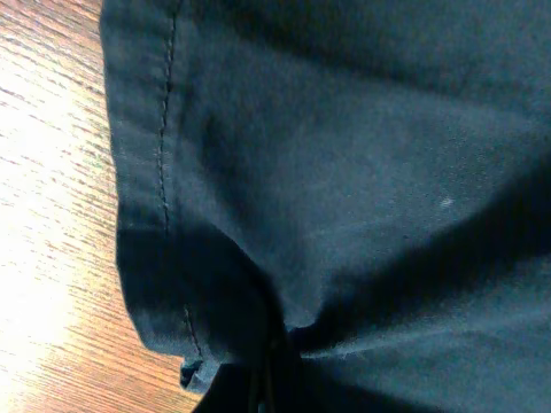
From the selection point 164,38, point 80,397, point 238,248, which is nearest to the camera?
point 164,38

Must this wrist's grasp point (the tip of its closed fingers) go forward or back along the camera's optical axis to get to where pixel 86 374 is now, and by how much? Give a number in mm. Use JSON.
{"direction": "forward", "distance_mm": 19}

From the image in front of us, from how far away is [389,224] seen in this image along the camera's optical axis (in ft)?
0.291

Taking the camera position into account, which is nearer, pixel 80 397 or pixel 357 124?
pixel 357 124

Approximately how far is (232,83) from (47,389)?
0.389ft

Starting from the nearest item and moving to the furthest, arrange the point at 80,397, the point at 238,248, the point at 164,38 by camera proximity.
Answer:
the point at 164,38
the point at 238,248
the point at 80,397

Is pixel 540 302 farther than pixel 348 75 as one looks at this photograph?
Yes

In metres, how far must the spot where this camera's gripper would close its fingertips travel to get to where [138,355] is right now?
0.040

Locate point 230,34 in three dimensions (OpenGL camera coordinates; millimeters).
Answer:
(-8, 32, -68)

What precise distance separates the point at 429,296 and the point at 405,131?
0.044 meters

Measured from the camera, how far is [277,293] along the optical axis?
9.7 cm

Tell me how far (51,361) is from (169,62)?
0.331ft

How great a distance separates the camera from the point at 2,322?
10.8cm

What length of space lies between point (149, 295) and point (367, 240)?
56 mm

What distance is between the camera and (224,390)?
60 mm

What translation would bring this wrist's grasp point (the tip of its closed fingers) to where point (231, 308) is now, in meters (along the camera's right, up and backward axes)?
(-0.008, 0.008, 0.001)

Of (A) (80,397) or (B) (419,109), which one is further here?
(A) (80,397)

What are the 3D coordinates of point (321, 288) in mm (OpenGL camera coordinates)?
(12, -21, -98)

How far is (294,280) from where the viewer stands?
0.095 meters

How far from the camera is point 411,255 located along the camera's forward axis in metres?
0.094

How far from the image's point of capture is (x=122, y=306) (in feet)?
0.326

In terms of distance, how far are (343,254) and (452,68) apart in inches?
1.85

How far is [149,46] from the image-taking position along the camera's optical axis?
0.070 metres

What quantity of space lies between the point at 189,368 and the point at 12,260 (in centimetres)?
5.7

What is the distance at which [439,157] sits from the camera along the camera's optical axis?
8.1cm

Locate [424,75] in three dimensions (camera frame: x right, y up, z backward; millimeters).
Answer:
(29, 25, -72)

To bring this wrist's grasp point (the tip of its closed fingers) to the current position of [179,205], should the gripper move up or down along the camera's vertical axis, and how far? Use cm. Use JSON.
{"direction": "up", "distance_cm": 3.4}
